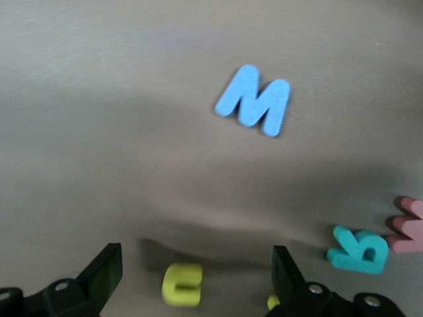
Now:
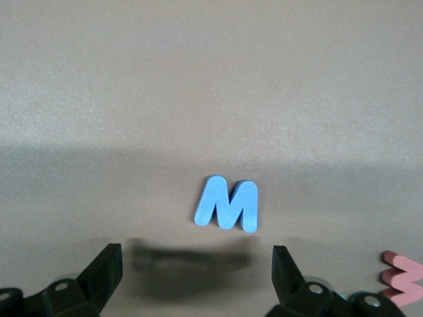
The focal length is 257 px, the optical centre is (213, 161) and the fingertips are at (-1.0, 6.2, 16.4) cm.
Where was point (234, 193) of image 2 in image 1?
[264, 90]
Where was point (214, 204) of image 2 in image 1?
[240, 96]
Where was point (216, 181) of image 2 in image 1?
[248, 70]
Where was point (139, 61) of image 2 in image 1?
out of view
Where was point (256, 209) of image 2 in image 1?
[282, 112]
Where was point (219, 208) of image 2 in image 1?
[244, 101]
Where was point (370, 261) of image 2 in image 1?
[384, 202]
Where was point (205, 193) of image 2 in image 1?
[234, 82]
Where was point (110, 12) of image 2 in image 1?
out of view
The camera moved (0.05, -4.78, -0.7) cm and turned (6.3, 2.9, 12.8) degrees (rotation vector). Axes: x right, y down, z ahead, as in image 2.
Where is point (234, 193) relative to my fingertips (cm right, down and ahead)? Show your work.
In image 1: (264, 90)
Lens distortion: small
Corrected for the turn = (264, 90) rotated by (-6.3, -2.9, -12.8) degrees = (236, 112)
Shift in y = 112 − 193 = -81 px
Pixels from centre = 112 − 161 = -49 px
Depth = (focal length × move down − pixels from centre × move ahead) ÷ shift = (257 × (-4.78) − (-49) × (-0.7)) ÷ (-81) = (-1228.46 − 34.3) ÷ (-81) = -1262.76 ÷ (-81) = 15.6 cm
Right of the camera = (x − centre x) × depth ÷ focal length = (234 − 213) × 15.6 ÷ 257 = 1.3 cm
Down from the camera = (y − centre y) × depth ÷ focal length = (193 − 161) × 15.6 ÷ 257 = 1.9 cm
From the fingertips = (right, down, depth) − fingertips = (1.3, 1.9, 15.6) − (-1.0, 6.2, 16.4) = (2.3, -4.3, -0.8) cm
If I closed now, would that point be between the fingertips? no
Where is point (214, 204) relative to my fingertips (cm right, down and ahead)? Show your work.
In image 1: (240, 96)
Lens distortion: small
Corrected for the turn = (240, 96) rotated by (-6.3, -2.9, -12.8) degrees = (215, 122)
Shift in y = 122 − 204 = -82 px
Pixels from centre = 122 − 161 = -39 px
Depth = (focal length × move down − pixels from centre × move ahead) ÷ shift = (257 × (-4.78) − (-39) × (-0.7)) ÷ (-82) = (-1228.46 − 27.3) ÷ (-82) = -1255.76 ÷ (-82) = 15.3 cm
Right of the camera = (x − centre x) × depth ÷ focal length = (214 − 213) × 15.3 ÷ 257 = 0.1 cm
Down from the camera = (y − centre y) × depth ÷ focal length = (204 − 161) × 15.3 ÷ 257 = 2.6 cm
From the fingertips = (right, down, depth) − fingertips = (0.1, 2.6, 15.3) − (-1.0, 6.2, 16.4) = (1.1, -3.6, -1.1) cm
If I closed now, would that point be between the fingertips? no
